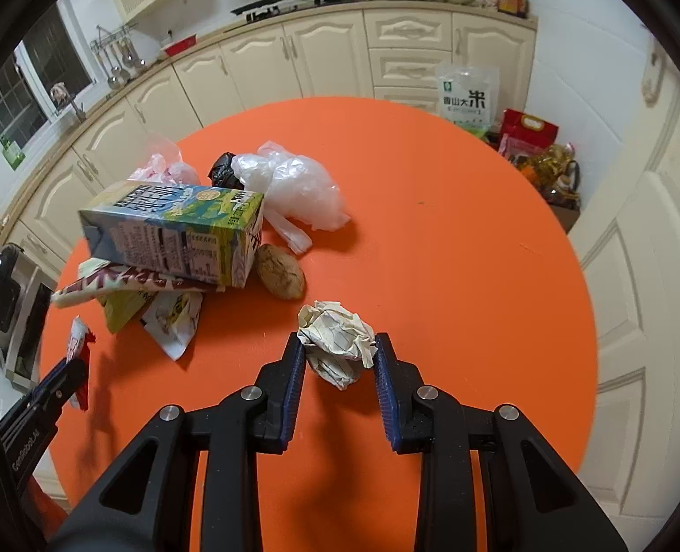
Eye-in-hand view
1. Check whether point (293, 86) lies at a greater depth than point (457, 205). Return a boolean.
true
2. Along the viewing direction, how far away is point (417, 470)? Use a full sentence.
The distance from the camera to point (417, 470) comes out to 110 millimeters.
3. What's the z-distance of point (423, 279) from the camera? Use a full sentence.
From the lens, point (423, 279) is about 162 millimeters away.
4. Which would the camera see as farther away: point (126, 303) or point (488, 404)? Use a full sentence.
In terms of distance to the camera, between point (126, 303) and point (488, 404) the larger belongs to point (126, 303).
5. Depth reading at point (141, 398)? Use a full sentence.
Point (141, 398) sits 150 millimeters from the camera.
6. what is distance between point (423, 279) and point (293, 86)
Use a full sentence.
The actual distance between point (423, 279) and point (293, 86) is close to 1617 millimeters.
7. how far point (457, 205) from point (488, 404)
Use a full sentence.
The actual distance between point (457, 205) and point (488, 404) is close to 139 millimeters.
